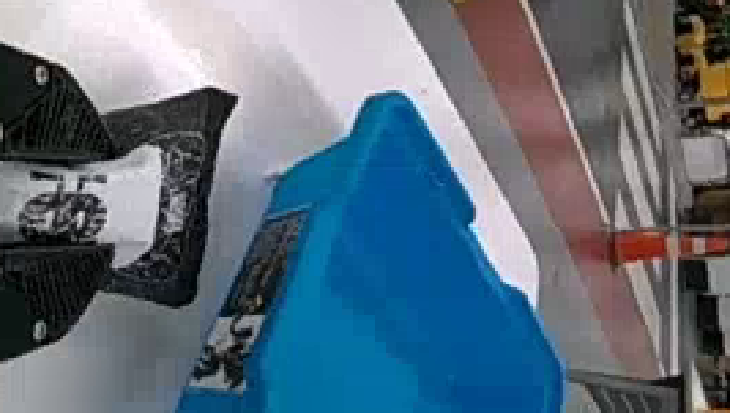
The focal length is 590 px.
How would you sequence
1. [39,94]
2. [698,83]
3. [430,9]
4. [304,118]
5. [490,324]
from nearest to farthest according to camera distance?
[39,94]
[304,118]
[490,324]
[430,9]
[698,83]

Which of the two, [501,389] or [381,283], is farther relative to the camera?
[501,389]

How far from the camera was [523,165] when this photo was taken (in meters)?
3.270

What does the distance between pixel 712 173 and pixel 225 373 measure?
9716 millimetres

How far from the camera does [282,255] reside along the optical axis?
253 mm

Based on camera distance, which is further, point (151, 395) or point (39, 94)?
point (151, 395)

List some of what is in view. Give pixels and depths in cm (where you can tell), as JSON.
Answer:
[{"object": "packet", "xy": [190, 192]}, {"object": "blue bin", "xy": [403, 329], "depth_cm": 42.4}]

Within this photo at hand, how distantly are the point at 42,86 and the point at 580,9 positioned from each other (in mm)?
5131

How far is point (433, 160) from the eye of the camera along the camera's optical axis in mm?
324

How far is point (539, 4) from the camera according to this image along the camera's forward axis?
3.778 m

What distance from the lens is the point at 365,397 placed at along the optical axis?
0.384 meters

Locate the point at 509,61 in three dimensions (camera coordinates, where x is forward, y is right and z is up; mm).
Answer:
(3182, 743, 757)

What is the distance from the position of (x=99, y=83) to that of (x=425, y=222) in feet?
0.643

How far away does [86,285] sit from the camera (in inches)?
5.85

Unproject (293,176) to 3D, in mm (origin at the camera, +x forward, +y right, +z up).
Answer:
(294, -36, 15)

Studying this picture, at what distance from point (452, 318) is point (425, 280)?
1.70 inches

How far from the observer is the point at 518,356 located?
437 mm

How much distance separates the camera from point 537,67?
3600mm
